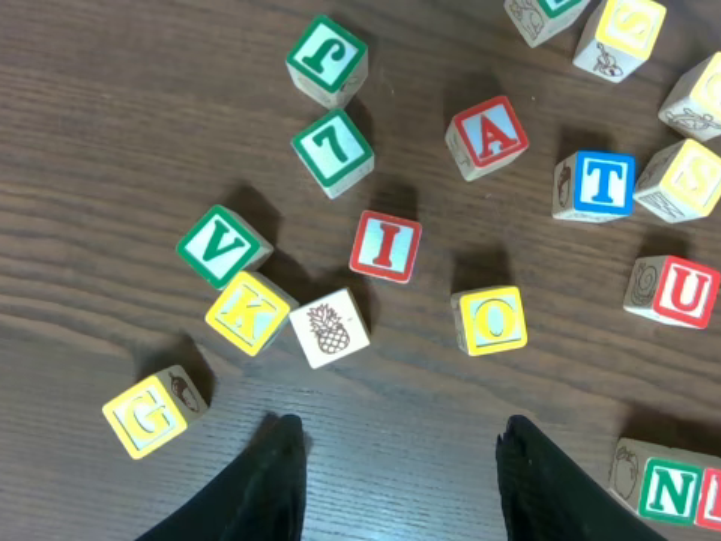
- How far off is the point at (190, 244) from whoever took this picture?
- 23.7 centimetres
- How far is the point at (190, 244) located from the point at (637, 504)?
- 25.1 centimetres
- i need the depth for the point at (340, 404)
- 26.3 centimetres
- Give the 3D distance separating the point at (340, 404) and the point at (230, 166).
- 14.1 centimetres
- How much farther off is the point at (502, 75) than the point at (637, 504)?
- 3.7 centimetres
